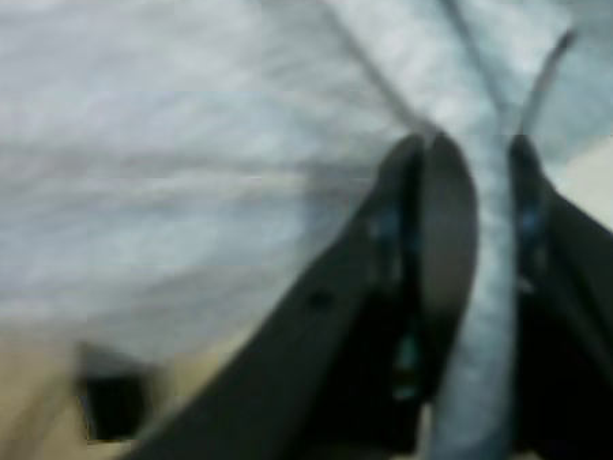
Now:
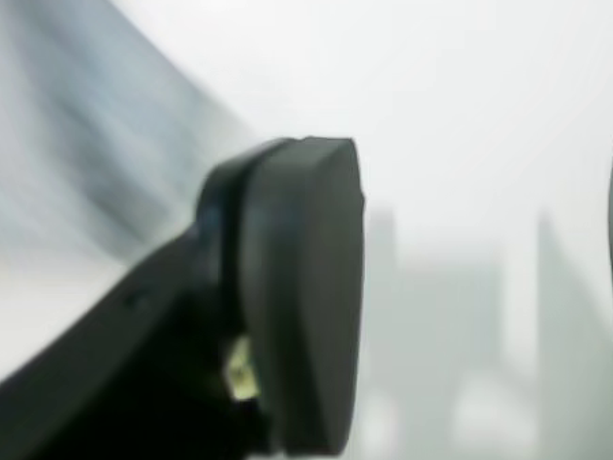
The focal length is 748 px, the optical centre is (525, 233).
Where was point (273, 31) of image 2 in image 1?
out of view
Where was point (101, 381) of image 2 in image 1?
on the gripper
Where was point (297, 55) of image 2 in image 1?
out of view
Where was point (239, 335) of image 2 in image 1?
on the gripper
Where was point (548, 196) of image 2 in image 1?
out of view
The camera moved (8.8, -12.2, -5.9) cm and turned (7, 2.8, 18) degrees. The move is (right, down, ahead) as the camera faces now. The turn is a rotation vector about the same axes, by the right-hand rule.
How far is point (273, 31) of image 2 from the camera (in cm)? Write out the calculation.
Same point in image 1: out of view, so can't triangulate
Estimated depth ~ 18.0 cm
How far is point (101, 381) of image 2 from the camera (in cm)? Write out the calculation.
Same point in image 1: it moves with the camera, so can't triangulate
Estimated depth ~ 6.6 cm
